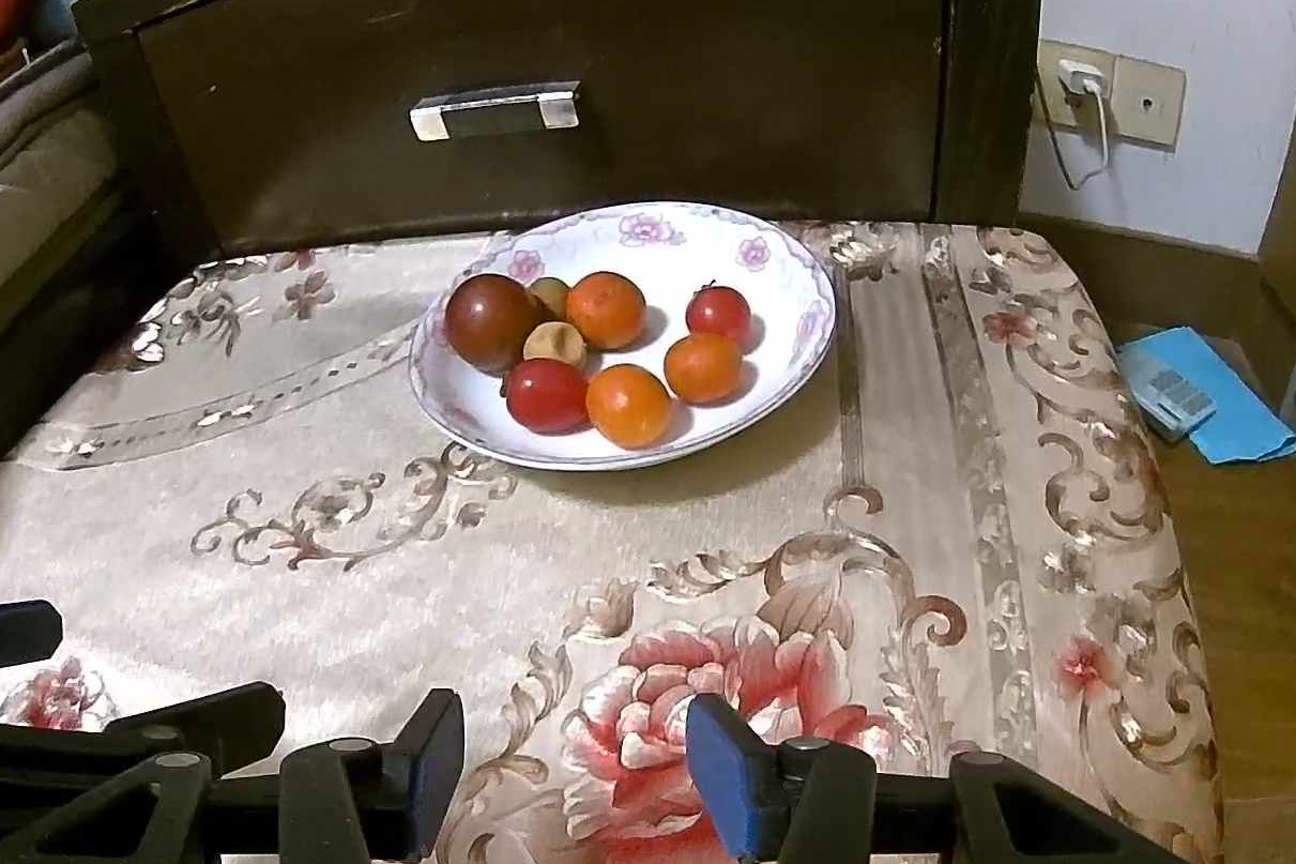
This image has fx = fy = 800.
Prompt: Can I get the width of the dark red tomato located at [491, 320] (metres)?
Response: Just about 0.039 m.

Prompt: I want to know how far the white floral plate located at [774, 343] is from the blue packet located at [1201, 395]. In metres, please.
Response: I get 0.639 m.

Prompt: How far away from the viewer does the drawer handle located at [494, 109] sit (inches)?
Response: Close to 14.2 in.

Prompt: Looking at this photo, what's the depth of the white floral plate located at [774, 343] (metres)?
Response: Close to 0.322 m.

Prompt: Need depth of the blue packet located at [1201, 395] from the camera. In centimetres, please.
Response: 62.6 cm, roughly.

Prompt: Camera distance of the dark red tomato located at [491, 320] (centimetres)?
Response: I'd say 32.5 cm.

